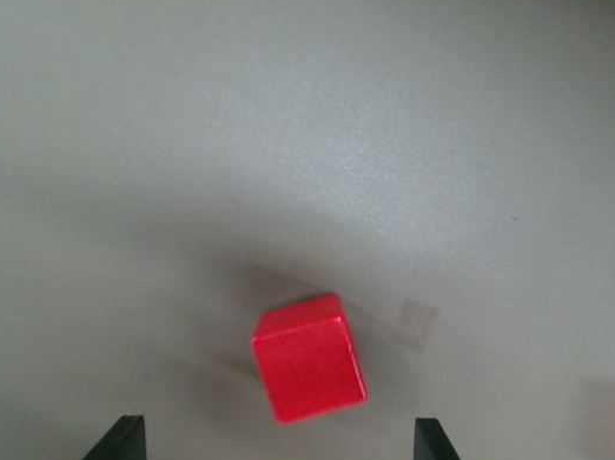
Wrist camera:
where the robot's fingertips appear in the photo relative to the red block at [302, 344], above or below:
Below.
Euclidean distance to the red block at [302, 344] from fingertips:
2.6 inches.
